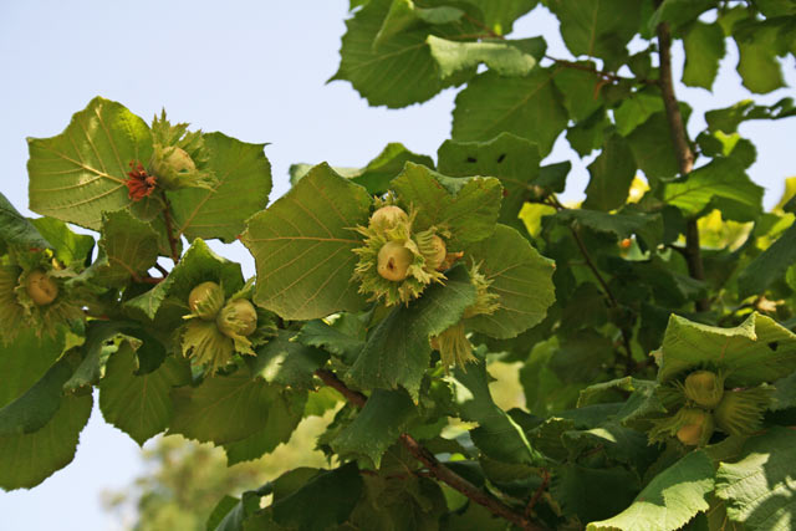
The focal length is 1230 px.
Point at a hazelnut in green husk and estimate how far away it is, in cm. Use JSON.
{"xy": [457, 332], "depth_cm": 56.6}
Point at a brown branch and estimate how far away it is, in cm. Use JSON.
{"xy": [680, 154], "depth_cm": 94.5}
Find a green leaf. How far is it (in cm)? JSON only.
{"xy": [309, 246], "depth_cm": 57.7}
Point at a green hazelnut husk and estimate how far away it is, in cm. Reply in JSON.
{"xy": [741, 410], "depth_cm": 59.8}
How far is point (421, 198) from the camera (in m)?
0.56
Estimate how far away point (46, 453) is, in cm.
69.9
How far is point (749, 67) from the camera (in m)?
0.99
